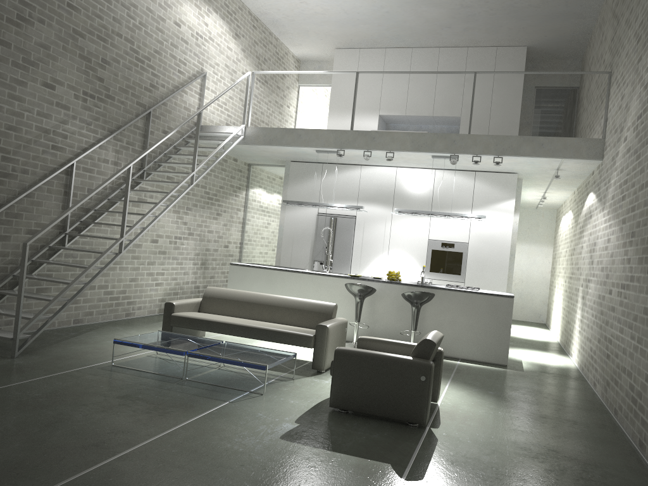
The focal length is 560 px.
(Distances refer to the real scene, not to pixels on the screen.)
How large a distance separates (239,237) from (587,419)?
26.1 ft

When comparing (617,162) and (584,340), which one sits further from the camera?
(584,340)

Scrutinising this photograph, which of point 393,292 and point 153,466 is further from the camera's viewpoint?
point 393,292

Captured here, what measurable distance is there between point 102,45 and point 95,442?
5.72m

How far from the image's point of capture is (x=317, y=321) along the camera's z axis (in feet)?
22.3

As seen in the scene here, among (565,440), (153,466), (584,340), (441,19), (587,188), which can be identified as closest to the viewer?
(153,466)

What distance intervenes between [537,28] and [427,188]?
394cm

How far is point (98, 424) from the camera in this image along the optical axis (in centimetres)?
387

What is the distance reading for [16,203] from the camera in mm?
6389

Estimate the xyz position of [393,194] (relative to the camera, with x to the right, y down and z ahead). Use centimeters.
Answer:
(128, -89, 1027)

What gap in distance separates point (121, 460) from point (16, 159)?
439cm

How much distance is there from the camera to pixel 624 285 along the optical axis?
570 cm

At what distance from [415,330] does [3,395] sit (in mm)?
5022

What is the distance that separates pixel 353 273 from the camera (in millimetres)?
10440

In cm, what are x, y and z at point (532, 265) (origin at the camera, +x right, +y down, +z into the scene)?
(551, 59, 1483)

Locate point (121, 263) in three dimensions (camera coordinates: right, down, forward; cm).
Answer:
(-297, 30, 825)

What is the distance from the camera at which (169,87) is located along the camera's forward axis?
895 centimetres

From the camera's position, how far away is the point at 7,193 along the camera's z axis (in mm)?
6262

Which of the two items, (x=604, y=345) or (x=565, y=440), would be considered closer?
(x=565, y=440)

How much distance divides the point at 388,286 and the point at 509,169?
307cm

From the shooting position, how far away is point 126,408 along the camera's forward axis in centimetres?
427

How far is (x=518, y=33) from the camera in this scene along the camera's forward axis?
11.1 metres

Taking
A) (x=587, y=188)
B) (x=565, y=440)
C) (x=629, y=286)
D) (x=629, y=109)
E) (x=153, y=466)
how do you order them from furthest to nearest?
(x=587, y=188) → (x=629, y=109) → (x=629, y=286) → (x=565, y=440) → (x=153, y=466)
